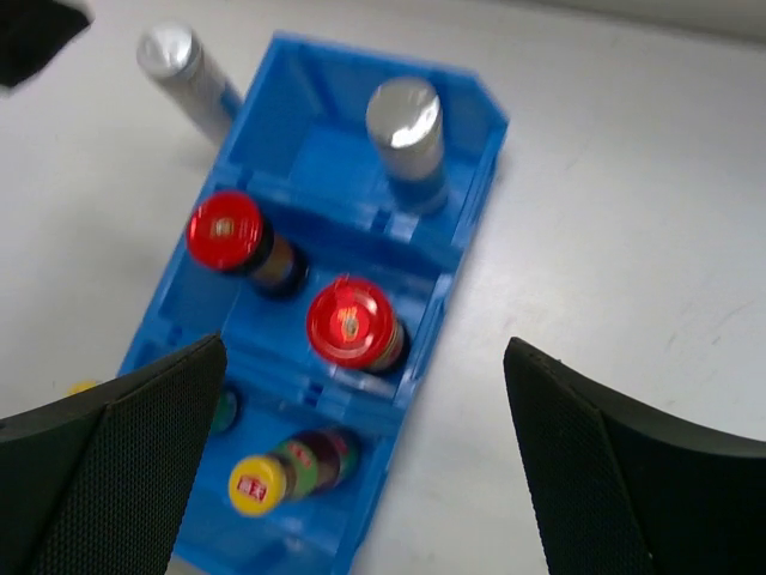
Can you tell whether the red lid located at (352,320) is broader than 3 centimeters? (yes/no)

Yes

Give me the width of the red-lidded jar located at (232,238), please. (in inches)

Approx. 2.2 inches

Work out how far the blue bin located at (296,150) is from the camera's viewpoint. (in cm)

Approx. 53.7 centimeters

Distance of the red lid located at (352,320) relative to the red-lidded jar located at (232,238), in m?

Approx. 0.123 meters

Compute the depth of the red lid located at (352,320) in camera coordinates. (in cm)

Approx. 34.6 centimeters

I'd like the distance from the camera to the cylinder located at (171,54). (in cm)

Approx. 42.3 centimeters

